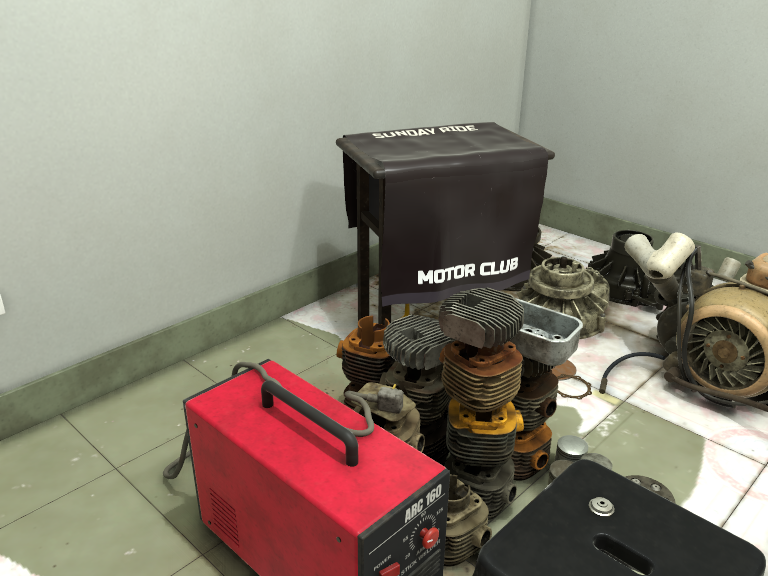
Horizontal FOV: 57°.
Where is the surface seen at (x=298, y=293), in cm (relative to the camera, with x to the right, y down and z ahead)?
(-23.2, 1.5, 191.1)

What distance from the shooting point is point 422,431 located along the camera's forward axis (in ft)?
4.345

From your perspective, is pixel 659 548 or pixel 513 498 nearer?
pixel 659 548

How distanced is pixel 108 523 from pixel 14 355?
411 mm

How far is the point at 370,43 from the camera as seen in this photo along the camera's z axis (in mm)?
1819

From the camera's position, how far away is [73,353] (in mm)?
1493

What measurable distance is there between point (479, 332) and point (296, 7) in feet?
3.157

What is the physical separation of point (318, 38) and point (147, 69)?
0.455m

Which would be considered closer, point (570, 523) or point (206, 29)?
point (570, 523)

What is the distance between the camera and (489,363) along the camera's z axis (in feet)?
3.645

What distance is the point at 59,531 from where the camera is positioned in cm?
121.7

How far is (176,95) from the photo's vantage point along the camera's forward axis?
1472 millimetres

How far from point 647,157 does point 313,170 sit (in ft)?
3.459

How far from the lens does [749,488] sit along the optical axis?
132.9cm

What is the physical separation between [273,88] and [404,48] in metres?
0.454

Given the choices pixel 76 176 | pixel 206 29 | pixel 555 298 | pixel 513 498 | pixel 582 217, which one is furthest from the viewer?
pixel 582 217

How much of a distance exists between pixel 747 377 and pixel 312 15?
1.267 meters

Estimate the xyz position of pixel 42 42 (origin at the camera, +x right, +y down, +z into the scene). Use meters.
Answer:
(-0.608, -0.437, 1.251)

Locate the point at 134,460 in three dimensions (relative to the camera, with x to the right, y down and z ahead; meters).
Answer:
(-0.490, 0.339, 1.380)

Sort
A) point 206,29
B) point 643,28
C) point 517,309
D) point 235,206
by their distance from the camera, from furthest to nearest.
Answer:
point 643,28
point 235,206
point 206,29
point 517,309

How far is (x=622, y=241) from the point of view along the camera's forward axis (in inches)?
77.73

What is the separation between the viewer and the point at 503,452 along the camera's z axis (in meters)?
1.186

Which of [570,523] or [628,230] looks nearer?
[570,523]
